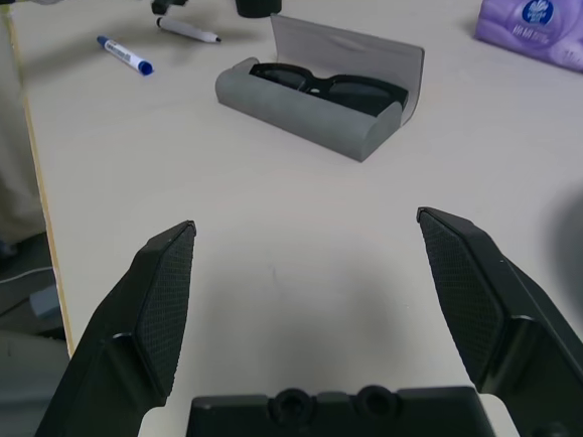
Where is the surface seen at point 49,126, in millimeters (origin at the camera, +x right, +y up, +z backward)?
(-228, 87, -359)

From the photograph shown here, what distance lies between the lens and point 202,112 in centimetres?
35.5

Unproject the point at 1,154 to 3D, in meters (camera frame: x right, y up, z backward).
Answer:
(-0.796, 0.175, -1.039)

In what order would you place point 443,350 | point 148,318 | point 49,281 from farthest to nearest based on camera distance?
point 49,281 → point 443,350 → point 148,318

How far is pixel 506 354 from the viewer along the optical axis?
0.273 feet

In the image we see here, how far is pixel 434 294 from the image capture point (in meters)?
0.209

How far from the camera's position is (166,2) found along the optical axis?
1.190 feet

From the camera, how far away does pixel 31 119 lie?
0.374 m

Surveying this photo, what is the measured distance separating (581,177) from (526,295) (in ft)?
0.778

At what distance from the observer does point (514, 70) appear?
1.227 feet

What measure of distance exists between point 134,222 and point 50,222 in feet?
0.213

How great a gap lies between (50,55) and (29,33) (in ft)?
0.347

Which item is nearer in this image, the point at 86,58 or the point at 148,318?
the point at 148,318

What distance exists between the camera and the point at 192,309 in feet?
0.688

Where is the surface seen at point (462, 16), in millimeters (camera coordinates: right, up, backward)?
(207, 244, -475)

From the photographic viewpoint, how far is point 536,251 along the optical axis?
22.6cm

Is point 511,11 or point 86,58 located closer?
point 511,11

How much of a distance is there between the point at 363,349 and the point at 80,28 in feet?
1.905

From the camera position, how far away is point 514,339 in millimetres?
81

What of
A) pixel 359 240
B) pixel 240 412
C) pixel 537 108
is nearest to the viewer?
pixel 240 412

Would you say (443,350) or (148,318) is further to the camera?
(443,350)

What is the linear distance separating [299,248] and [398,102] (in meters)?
0.140

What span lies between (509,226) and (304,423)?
8.77 inches
